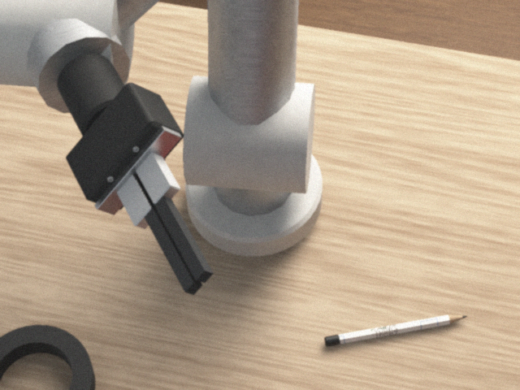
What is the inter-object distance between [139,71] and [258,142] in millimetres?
303

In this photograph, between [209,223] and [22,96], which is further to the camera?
[22,96]

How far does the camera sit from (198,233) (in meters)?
1.395

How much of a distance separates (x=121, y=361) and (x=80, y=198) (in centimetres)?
20.0

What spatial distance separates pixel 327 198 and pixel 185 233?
0.422 m

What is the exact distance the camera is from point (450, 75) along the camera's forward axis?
59.01 inches

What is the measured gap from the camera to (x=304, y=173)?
4.166 feet

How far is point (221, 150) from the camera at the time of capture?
4.156 ft

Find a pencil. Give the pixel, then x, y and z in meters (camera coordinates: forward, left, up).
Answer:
[391,330], at (1.317, -0.130, -0.134)

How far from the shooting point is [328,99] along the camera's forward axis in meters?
1.486

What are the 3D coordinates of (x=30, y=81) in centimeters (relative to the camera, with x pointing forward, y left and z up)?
(118.0, 20.4, 10.1)

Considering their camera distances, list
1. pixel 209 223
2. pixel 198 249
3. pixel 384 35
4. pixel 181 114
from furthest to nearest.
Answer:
1. pixel 384 35
2. pixel 181 114
3. pixel 209 223
4. pixel 198 249

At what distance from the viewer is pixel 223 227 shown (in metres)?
1.357

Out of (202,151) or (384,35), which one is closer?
(202,151)

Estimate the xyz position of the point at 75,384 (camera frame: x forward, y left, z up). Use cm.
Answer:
(127.9, 17.8, -18.3)

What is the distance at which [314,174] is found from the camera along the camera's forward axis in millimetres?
1390

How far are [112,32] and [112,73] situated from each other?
0.041 metres

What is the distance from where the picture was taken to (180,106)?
4.876 ft
